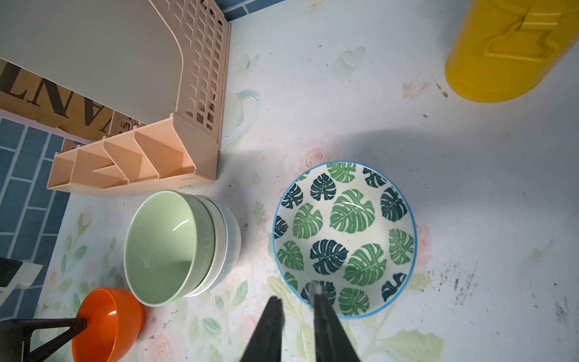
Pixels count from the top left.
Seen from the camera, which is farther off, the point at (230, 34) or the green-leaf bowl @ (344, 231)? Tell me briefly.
The point at (230, 34).
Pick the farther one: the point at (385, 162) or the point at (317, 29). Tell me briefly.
Looks like the point at (317, 29).
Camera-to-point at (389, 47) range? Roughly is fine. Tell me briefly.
0.29m or so.
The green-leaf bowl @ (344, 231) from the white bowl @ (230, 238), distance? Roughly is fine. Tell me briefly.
About 0.14m.
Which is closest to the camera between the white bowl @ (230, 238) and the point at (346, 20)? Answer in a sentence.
Pretty sure it's the white bowl @ (230, 238).
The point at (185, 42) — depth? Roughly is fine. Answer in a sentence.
Its depth is about 0.32m.
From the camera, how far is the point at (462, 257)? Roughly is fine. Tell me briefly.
Looks like 0.21m.
